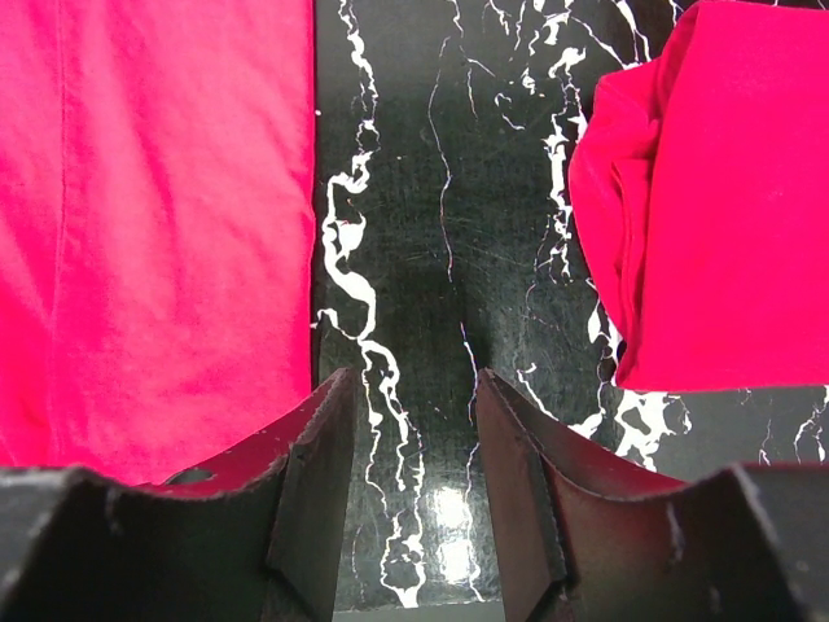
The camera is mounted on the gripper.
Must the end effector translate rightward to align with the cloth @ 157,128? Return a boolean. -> false
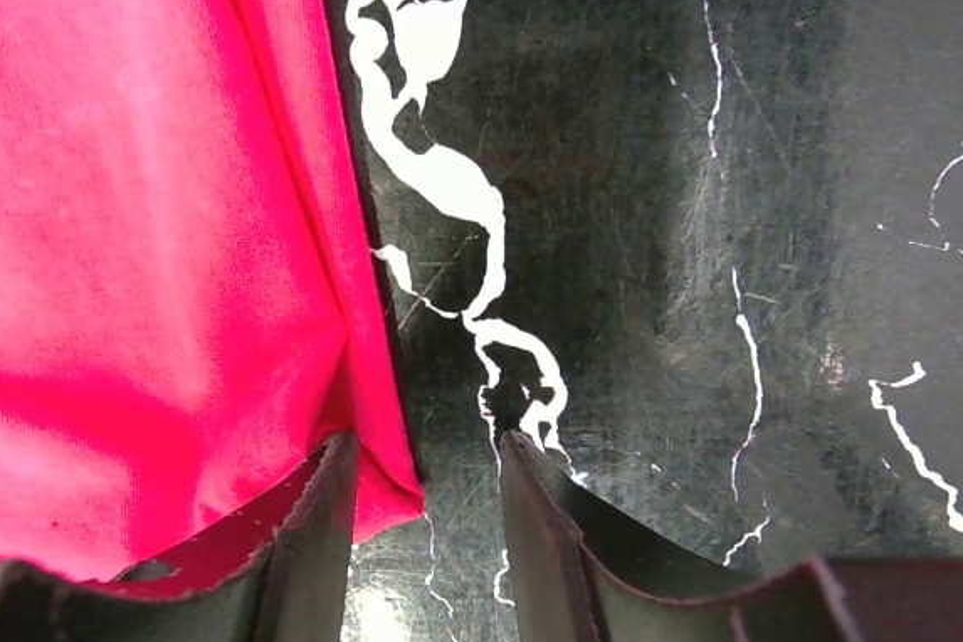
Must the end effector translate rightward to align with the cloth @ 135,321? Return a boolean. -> false
